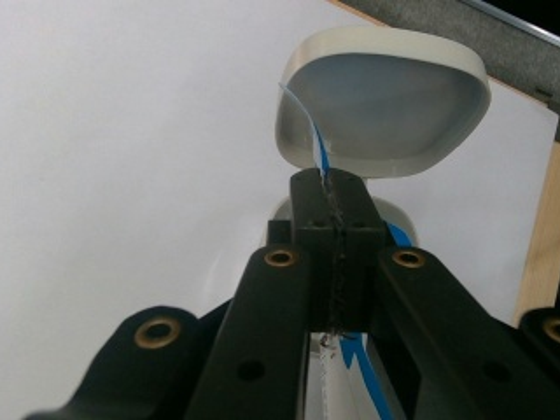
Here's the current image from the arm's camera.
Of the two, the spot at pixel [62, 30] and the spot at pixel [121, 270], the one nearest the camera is the spot at pixel [121, 270].
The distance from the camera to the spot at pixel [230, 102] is 31 centimetres.
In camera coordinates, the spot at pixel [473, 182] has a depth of 31 centimetres.
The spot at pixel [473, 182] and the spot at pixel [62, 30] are 36 centimetres apart.
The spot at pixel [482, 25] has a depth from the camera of 127 centimetres.
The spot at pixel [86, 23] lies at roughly 32 centimetres from the camera.
